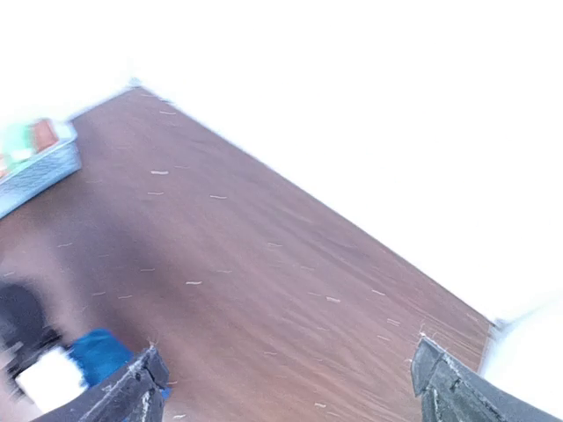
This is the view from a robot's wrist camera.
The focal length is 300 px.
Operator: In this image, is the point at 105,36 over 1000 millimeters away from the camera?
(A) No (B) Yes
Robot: A
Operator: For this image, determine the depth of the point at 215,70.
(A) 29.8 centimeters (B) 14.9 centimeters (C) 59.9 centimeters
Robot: C
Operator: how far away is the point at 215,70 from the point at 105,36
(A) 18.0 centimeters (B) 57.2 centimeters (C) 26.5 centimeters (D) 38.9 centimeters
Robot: D
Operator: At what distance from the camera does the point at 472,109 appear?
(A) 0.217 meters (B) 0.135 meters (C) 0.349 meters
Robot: C
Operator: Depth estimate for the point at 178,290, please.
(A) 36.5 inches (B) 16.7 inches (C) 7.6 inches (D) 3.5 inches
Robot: B
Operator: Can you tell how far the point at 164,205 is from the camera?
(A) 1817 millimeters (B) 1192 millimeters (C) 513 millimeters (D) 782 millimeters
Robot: C
